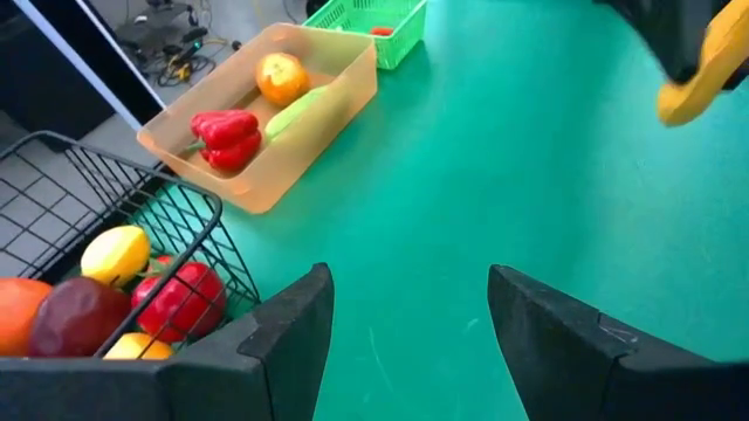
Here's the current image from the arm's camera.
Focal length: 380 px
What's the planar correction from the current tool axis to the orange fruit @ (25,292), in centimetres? 32.5 centimetres left and 12.5 centimetres down.
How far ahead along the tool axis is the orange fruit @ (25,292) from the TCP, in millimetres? Roughly 193 millimetres.
